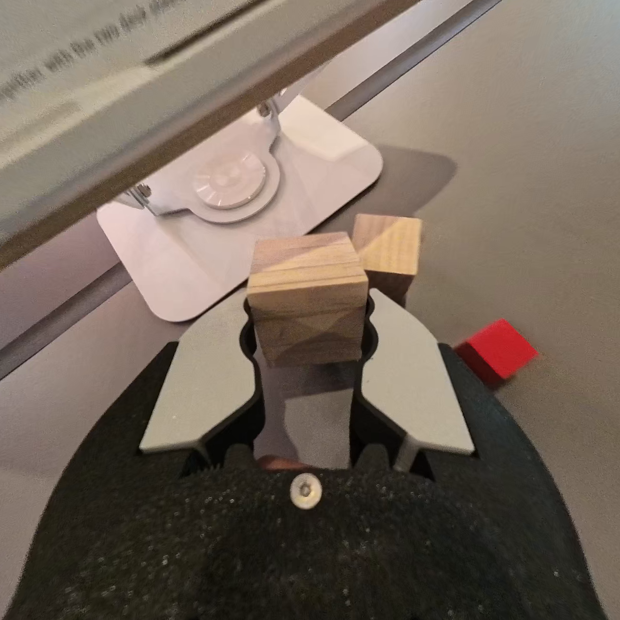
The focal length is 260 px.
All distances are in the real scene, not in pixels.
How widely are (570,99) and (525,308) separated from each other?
204mm

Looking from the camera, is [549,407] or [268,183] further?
[268,183]

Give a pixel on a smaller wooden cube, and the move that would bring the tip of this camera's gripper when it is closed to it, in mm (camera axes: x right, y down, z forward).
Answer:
(389, 248), offset (48, -27, 10)

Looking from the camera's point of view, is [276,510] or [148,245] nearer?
[276,510]

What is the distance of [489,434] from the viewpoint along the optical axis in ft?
0.20

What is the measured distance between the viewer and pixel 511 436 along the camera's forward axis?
0.06 m

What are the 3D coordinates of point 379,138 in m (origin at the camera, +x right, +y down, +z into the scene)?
(0.063, -0.154, 0.234)

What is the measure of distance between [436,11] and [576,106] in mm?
191

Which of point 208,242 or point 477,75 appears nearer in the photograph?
point 208,242

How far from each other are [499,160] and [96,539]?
29.9 cm

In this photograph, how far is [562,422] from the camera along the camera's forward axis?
0.14 meters

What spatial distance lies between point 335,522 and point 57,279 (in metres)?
0.29

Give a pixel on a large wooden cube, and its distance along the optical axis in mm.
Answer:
(302, 322), 122 mm

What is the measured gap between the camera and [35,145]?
0.199 feet

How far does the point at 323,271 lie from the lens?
117mm

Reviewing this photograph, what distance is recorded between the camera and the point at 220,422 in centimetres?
6.5

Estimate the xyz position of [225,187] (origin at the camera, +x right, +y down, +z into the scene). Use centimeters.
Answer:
(-7.1, -10.3, 21.9)

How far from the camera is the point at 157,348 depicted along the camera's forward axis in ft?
0.63

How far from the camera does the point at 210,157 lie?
0.24 m

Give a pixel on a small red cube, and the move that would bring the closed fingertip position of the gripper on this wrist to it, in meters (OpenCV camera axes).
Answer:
(496, 349), offset (0.101, 0.031, -0.004)
